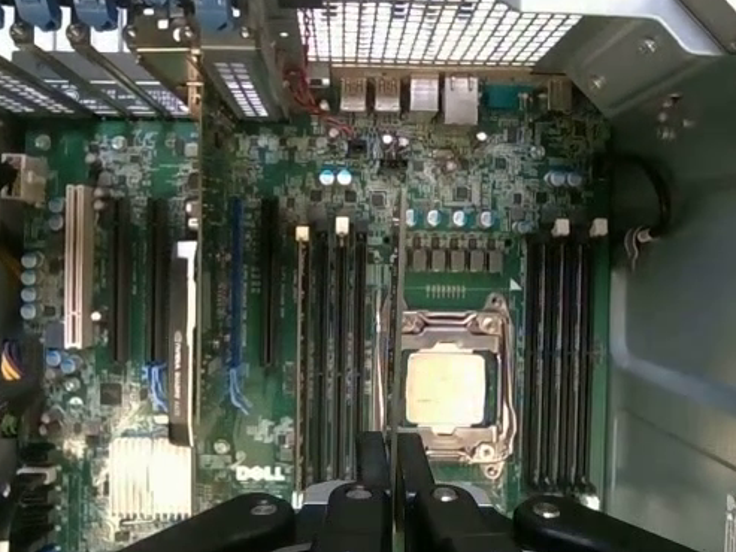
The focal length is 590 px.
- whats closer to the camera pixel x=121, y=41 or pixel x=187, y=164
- pixel x=121, y=41
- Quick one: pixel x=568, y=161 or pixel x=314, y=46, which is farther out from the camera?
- pixel x=568, y=161
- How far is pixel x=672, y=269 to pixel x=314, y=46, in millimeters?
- 192 mm
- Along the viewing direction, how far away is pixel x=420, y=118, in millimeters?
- 309 mm
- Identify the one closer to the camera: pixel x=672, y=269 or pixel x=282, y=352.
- pixel x=672, y=269
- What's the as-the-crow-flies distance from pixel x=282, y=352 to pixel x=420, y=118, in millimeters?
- 145 mm
